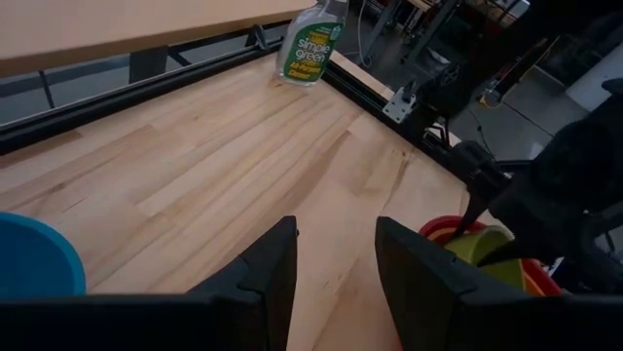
### Work out how much the end effector should move sideways and vertically to point at the green bowl located at 477,244. I need it in millimetres. A rough figure will do.
right by 177 millimetres / down by 137 millimetres

### Work out how much the end effector should move sideways and vertically to point at the blue bowl located at 42,271. I need it in millimetres. A rough figure will do.
left by 230 millimetres / down by 100 millimetres

### What's the approach-axis offset to the green bowl located at 477,244 from the fingertips in millimetres? A rough figure will do.
217 millimetres

### From where this photo was taken, how far away is the blue bowl located at 42,271 in millimetres? A rough figure will do.
252 millimetres

